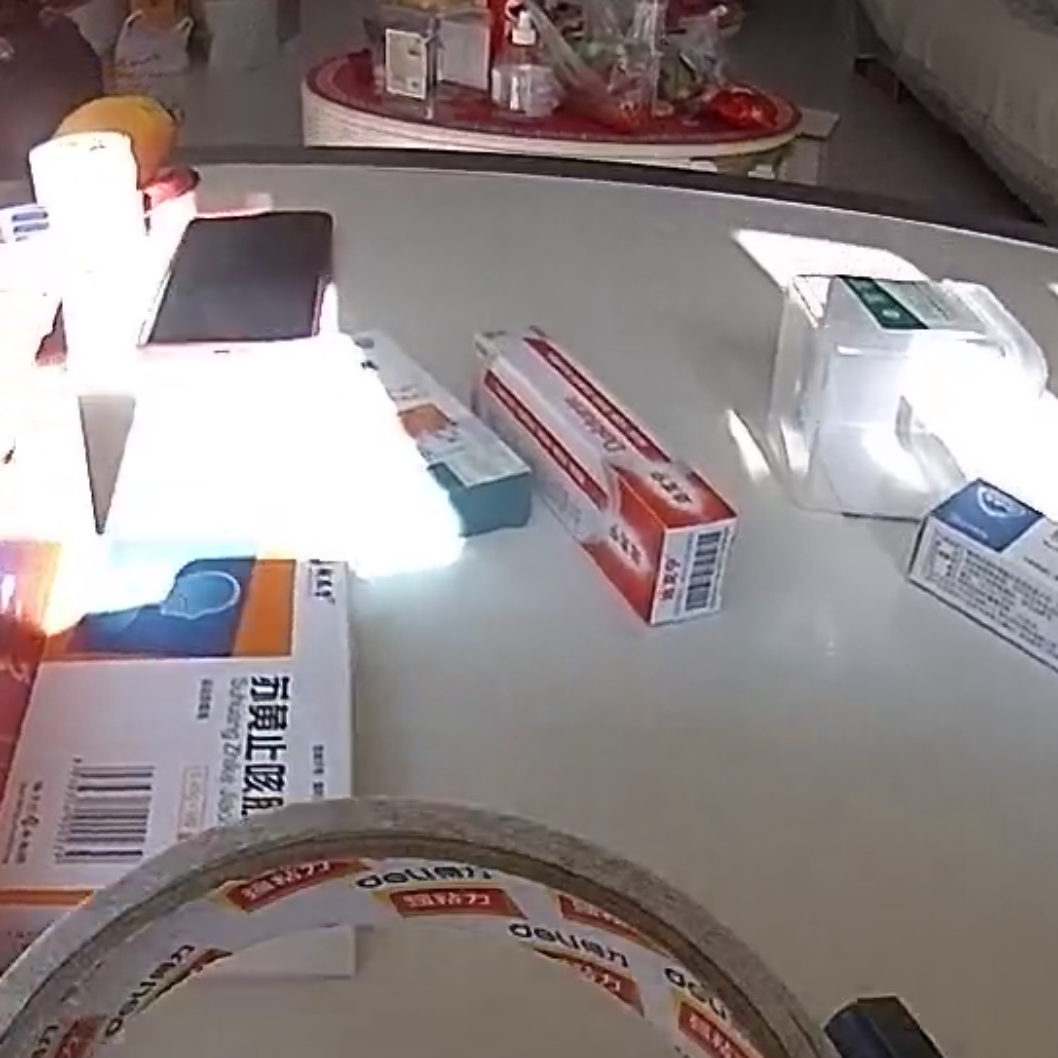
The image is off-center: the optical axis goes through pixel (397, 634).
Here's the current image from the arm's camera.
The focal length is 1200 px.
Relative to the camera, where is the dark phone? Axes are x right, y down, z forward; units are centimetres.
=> -6.7, -17.9, 51.6
